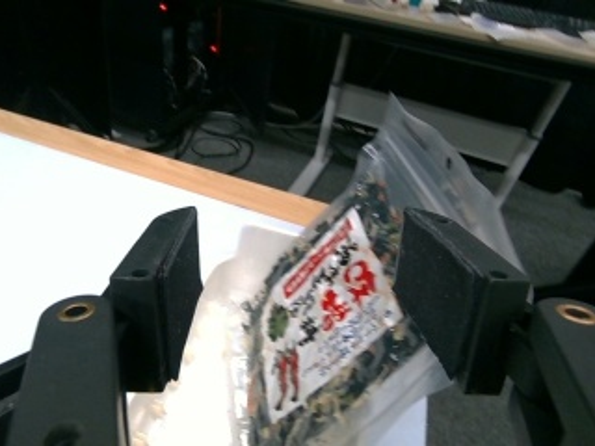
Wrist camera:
Is the bag near (335, 314) at a shallower depth than point (551, 26)? Yes or no?

Yes

Which of point (129, 106) and point (335, 331) is at the front, depth-wise? Tell me briefly.

point (335, 331)

What's the range from the camera to point (428, 363) (mm)? Tell me briefly.

The depth is 188 millimeters.

What depth does the camera see point (318, 314) at (mm)? Tell me briefly.

The depth is 262 millimeters.

What depth does the camera see point (292, 402) at (mm)? Tell me briefly.

252 millimeters, roughly.

For this image, determine the depth of point (142, 415). In mm, please. Tell me briefly.

Estimated at 276 millimeters.

